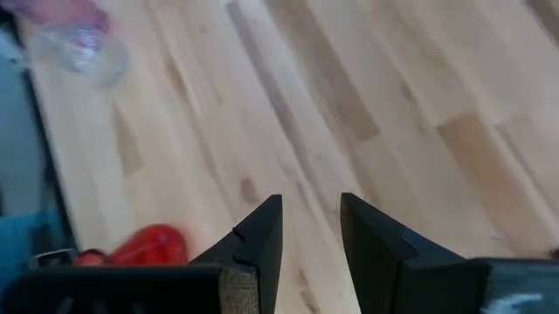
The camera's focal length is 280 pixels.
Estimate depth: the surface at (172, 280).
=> about 0.035 m
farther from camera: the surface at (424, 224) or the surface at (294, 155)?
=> the surface at (294, 155)
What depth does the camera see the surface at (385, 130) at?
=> about 0.280 m
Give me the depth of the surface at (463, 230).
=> about 0.252 m
